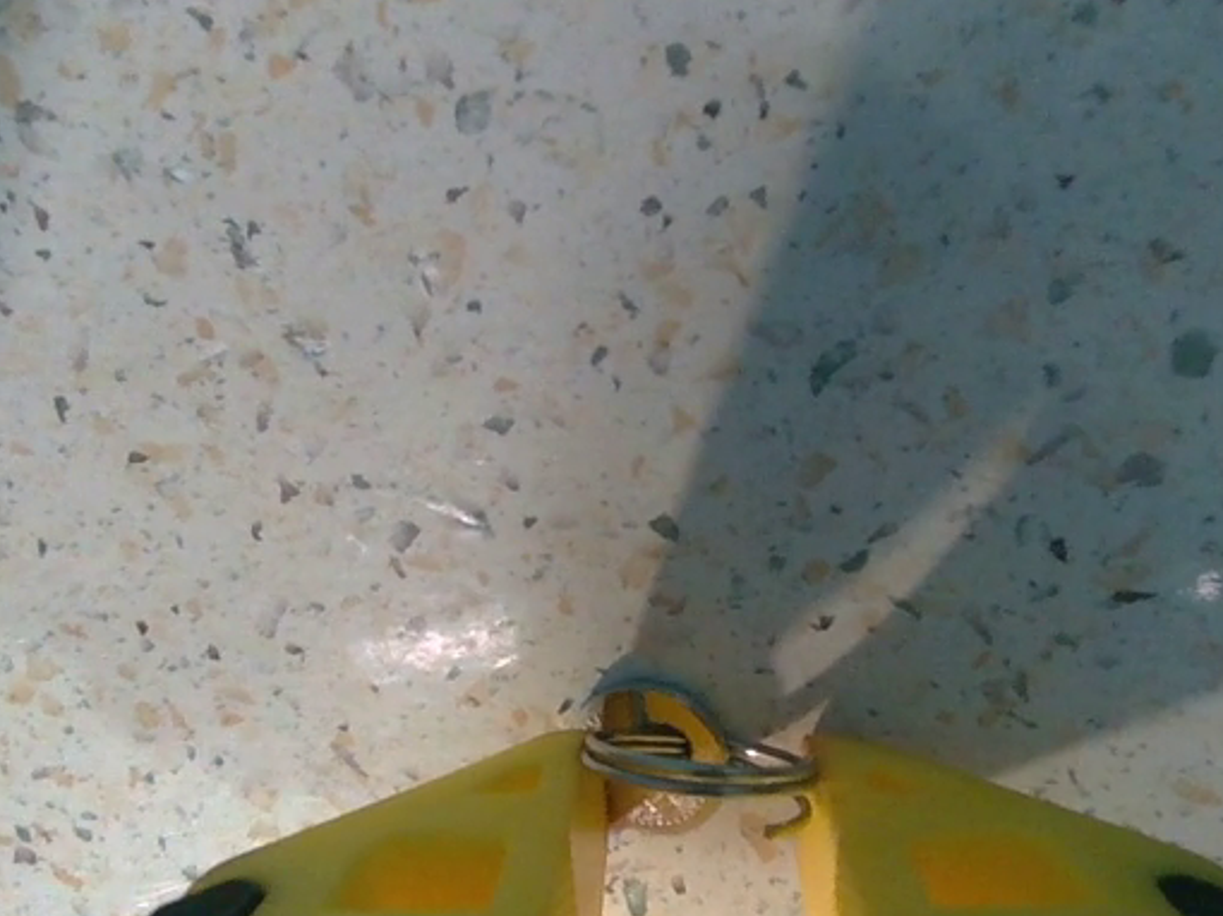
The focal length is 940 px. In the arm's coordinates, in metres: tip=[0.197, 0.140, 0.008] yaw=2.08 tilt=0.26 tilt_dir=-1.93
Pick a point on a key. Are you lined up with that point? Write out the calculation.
Key: at (679, 746)
Spot straight below the gripper: (703, 782)
Gap right in the image ≈ -0.002 m
Gap up in the image ≈ 0.005 m
Image right, in the arm's axes = (cos(yaw), sin(yaw)) = (cos(2.08), sin(2.08)) = (-0.487, 0.873)
Image up, in the arm's axes = (-sin(yaw), cos(yaw)) = (-0.873, -0.487)
Move = gap right · image right + gap up · image up = -0.002 · (-0.487, 0.873) + 0.005 · (-0.873, -0.487) = (-0.003, -0.004) m
Target = tip + move = (0.197, 0.140) + (-0.003, -0.004) = (0.194, 0.136) m
Distance to move = √((-0.003)² + (-0.004)²) = 0.005 m
Lined up (within 0.02 m)? 0.005 < 0.02, so yes
